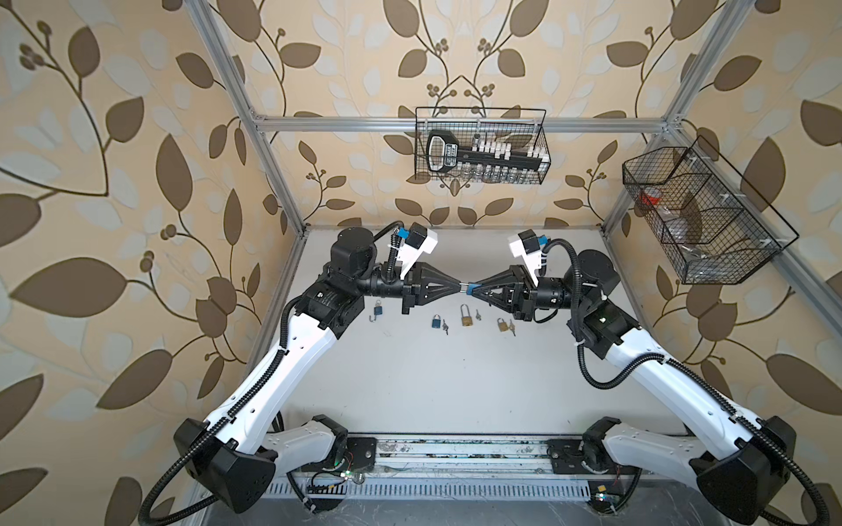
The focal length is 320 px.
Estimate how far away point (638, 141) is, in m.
0.993
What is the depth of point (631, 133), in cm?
97.5
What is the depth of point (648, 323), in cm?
102.6
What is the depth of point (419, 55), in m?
0.818
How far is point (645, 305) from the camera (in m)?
1.067
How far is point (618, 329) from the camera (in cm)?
51.8
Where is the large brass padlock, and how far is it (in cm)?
(467, 320), 97.8 cm
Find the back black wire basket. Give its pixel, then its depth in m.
(473, 145), 0.833 m
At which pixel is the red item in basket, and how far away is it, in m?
(652, 195), 0.893 m
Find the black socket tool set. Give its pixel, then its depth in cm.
(485, 159), 84.7 cm
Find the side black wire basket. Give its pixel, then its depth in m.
(693, 204), 0.818 m
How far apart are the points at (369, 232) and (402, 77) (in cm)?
55.3
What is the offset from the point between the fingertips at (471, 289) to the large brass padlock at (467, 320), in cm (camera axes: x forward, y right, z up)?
39.4, 3.3, -13.0
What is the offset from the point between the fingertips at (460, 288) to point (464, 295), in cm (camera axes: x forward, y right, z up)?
0.4, 0.7, -1.3
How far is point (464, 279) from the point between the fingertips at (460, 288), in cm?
1.8
